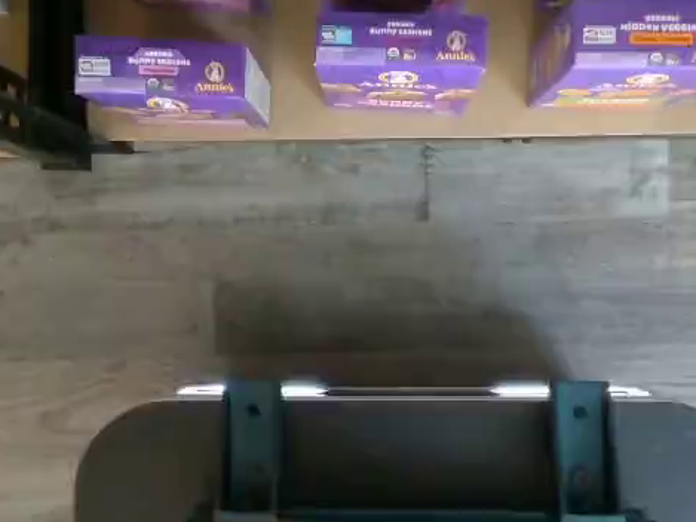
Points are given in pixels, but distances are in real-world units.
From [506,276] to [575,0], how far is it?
0.360 meters

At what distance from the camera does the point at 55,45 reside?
894mm

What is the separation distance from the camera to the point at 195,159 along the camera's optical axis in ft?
3.343

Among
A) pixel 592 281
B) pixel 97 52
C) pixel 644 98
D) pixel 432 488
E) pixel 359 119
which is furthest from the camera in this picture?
pixel 592 281

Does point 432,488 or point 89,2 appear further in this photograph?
point 89,2

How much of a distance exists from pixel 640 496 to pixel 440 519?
0.162 m

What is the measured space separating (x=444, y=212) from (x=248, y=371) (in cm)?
28.6

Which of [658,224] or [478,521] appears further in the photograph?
[658,224]

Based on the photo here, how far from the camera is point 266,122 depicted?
0.920m

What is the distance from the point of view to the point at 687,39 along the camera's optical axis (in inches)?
28.37

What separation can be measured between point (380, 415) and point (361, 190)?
39.0cm

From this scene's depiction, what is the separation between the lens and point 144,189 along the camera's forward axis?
1.021 m

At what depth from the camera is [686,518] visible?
665 millimetres

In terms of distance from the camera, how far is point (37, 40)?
87.0cm

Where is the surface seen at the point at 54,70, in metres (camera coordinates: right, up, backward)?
(-0.290, 0.188, -0.891)

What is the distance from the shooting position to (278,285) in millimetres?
1015

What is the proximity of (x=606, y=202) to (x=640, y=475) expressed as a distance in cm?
40.9

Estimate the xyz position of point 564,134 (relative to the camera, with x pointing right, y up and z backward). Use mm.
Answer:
(227, 133, -936)

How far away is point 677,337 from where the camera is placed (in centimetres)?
99.9

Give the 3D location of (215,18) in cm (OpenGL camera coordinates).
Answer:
(-13.8, 25.3, -94.0)

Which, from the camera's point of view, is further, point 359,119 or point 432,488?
point 359,119

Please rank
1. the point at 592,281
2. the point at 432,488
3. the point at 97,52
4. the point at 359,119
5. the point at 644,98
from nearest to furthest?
the point at 432,488 < the point at 97,52 < the point at 644,98 < the point at 359,119 < the point at 592,281

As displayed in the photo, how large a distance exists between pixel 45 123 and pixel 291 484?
0.425 metres
